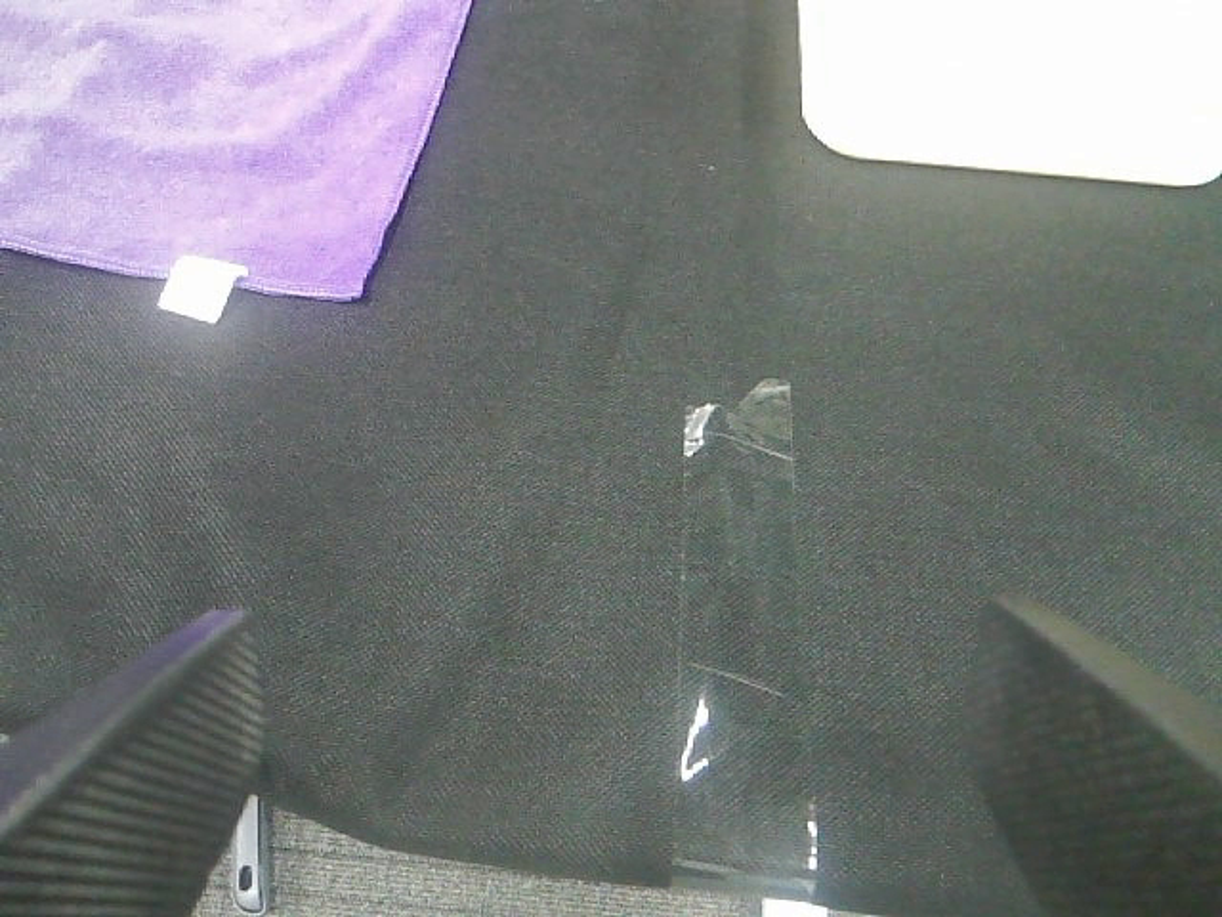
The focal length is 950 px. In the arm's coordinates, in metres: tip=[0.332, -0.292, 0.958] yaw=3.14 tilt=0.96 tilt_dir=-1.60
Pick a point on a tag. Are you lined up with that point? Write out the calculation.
Tag: at (197, 291)
Going straight down, the gripper lands at: (572, 912)
Error right in the picture ≈ -0.162 m
Error up in the picture ≈ 0.239 m
Picture right, in the arm's axes = (cos(yaw), sin(yaw)) = (cos(3.14), sin(3.14)) = (-1.000, 0.002)
Picture up, in the arm's axes = (-sin(yaw), cos(yaw)) = (-0.002, -1.000)
Move = error right × picture right + error up × picture up = -0.162 × (-1.000, 0.002) + 0.239 × (-0.002, -1.000) = (0.162, -0.239) m
Target = tip + move = (0.332, -0.292) + (0.162, -0.239) = (0.494, -0.531) m
Distance to move = √(0.162² + (-0.239)²) = 0.289 m
Lined up (within 0.02 m)? 0.289 ≥ 0.02, so no
